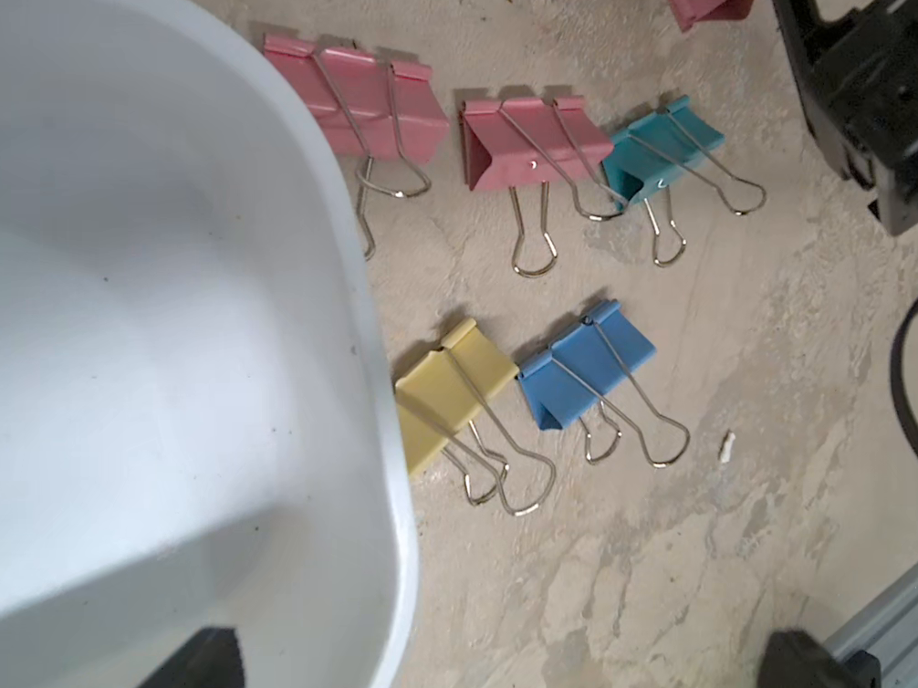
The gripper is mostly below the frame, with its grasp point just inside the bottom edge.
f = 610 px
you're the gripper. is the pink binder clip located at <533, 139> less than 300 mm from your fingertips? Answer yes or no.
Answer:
Yes
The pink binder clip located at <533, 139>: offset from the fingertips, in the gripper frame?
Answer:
9 mm right, 43 mm up and 148 mm forward
